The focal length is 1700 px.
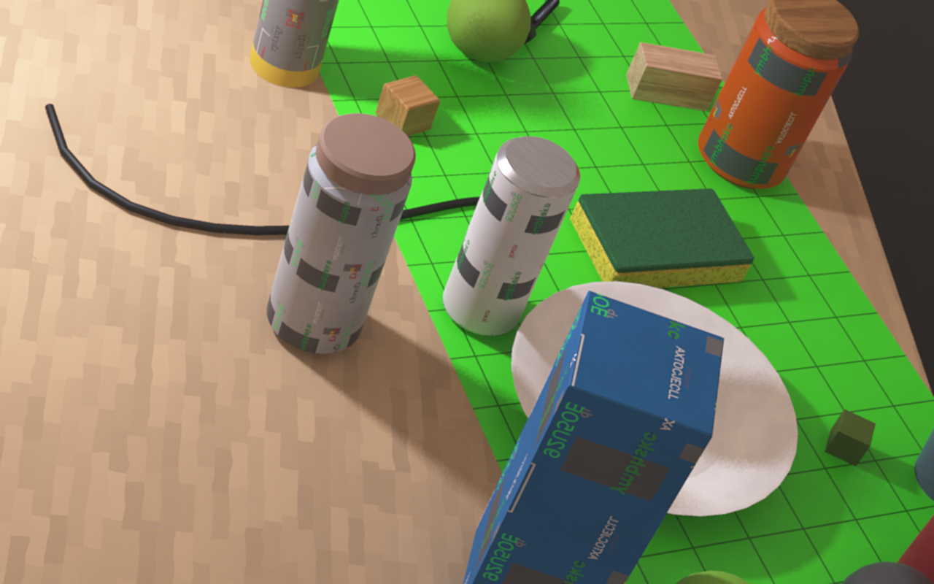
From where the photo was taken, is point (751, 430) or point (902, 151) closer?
point (751, 430)

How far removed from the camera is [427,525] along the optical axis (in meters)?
0.988

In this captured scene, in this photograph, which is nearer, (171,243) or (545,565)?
(545,565)

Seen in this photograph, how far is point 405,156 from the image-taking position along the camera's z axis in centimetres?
97.0

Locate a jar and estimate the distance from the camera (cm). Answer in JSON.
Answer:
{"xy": [341, 232], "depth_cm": 97.7}

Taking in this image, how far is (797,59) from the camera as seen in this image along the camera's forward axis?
1204 millimetres

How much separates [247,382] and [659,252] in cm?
31.5

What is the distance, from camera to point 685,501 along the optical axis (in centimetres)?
103.4

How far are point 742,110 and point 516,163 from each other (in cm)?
28.8

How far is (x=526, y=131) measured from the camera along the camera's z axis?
1.267m

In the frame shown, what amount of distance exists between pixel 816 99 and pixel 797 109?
1.5cm

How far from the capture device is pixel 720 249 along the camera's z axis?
3.920 feet

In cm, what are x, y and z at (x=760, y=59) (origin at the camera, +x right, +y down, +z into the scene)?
(21.1, -16.7, 122.1)

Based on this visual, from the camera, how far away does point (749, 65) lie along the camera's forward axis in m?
1.233

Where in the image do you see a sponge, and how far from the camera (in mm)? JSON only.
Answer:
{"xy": [662, 238], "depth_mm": 1186}

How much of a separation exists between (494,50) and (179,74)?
9.37 inches

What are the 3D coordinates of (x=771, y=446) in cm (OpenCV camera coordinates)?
(19.4, 9.8, 108.4)

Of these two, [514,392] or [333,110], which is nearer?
[514,392]

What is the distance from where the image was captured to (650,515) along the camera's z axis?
854 millimetres
